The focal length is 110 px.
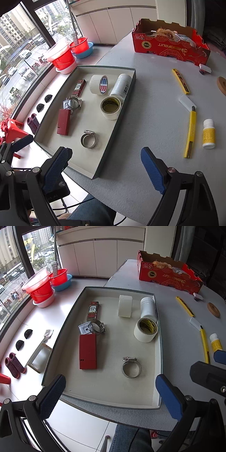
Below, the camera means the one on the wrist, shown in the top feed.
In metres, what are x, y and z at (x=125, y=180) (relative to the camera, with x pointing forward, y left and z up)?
(0.188, -0.028, -0.137)

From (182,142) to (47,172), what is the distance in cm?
24.8

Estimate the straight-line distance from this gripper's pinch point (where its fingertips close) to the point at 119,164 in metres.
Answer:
0.105

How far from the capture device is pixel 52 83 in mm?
1296

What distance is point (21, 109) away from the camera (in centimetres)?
106.3

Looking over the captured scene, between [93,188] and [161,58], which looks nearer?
[93,188]

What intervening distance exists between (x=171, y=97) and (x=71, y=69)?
52.80 inches

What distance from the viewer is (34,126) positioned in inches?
36.36

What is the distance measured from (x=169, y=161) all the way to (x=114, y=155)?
12.2 cm

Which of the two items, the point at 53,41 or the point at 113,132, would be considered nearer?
the point at 113,132

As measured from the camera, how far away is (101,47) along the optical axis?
1.429 metres

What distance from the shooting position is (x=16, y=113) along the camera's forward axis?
0.999 metres

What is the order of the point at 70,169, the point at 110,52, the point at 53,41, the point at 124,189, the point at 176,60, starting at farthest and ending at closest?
1. the point at 53,41
2. the point at 110,52
3. the point at 176,60
4. the point at 70,169
5. the point at 124,189

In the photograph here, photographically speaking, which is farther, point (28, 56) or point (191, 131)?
point (28, 56)

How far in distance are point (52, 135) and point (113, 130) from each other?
0.604 ft

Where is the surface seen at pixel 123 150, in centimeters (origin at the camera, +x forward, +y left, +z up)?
(21.9, -2.3, -8.0)

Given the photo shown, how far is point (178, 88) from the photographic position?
259 mm

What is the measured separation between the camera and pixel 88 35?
132.4 cm

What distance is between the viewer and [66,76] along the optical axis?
129.1cm

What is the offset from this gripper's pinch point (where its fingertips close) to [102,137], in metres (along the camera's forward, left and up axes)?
(0.111, 0.014, -0.012)

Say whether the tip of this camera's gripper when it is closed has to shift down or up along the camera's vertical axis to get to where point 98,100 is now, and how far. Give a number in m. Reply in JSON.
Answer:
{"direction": "up", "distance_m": 0.079}

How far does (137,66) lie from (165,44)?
0.136m

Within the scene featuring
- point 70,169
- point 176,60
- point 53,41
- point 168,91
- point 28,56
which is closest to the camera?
point 70,169

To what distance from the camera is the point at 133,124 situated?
0.241 m

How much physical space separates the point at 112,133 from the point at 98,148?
5.4 centimetres

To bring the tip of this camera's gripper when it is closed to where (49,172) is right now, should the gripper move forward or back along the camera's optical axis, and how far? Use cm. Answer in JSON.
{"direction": "back", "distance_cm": 6.3}

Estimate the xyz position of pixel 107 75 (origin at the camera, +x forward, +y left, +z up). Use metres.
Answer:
(0.324, 0.017, 0.117)
